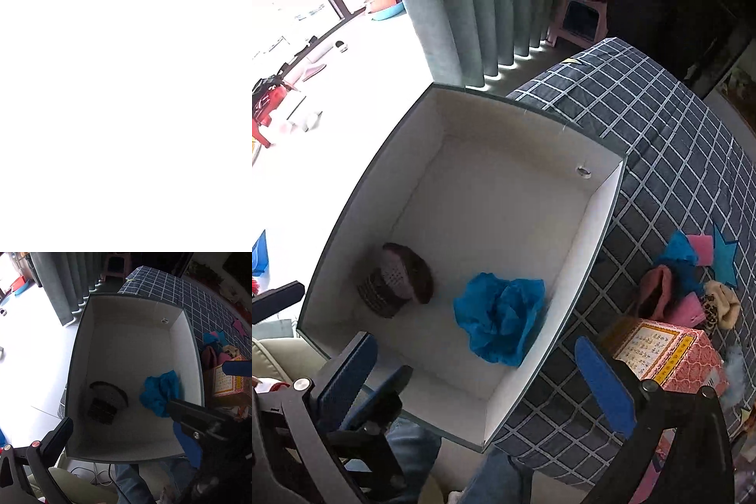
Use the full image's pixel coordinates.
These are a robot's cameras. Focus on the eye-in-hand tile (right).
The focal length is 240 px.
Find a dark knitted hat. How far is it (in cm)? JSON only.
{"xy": [398, 279], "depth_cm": 22.1}
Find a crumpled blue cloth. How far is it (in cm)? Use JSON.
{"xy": [499, 314], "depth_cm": 22.0}
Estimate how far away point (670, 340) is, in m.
0.127
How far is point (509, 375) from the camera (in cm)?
22.8
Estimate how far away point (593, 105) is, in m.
0.267
